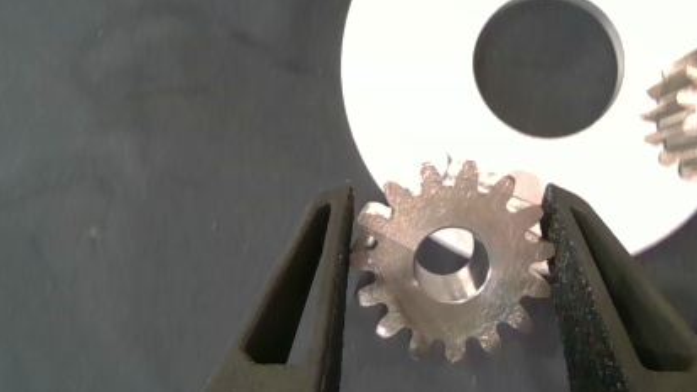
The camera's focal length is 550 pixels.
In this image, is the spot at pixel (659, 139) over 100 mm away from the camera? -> Yep.
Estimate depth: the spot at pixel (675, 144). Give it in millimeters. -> 159 mm.
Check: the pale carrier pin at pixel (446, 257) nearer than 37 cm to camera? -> Yep.
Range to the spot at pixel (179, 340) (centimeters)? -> 19.5 cm.
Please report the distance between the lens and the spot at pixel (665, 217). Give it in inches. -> 6.7 in.
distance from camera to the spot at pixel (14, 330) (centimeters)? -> 20.2 cm.
